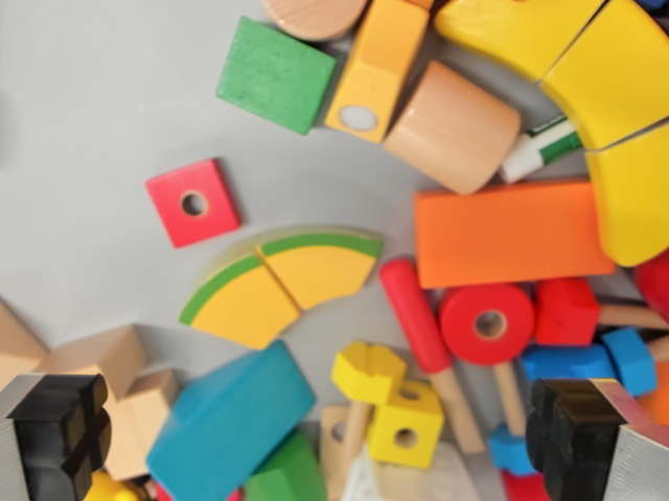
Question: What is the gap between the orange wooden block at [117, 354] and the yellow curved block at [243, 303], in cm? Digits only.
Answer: 3.3

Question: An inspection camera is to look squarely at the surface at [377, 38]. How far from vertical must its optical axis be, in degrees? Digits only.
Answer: 31

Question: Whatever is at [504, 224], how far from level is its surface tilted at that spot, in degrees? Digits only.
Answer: 3

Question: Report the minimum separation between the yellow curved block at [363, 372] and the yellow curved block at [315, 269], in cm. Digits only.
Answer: 2.7

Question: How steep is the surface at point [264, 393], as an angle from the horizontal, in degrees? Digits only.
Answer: 51

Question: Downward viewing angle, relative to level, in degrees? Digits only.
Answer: 73

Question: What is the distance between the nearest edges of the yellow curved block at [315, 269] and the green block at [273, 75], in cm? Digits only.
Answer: 4.7

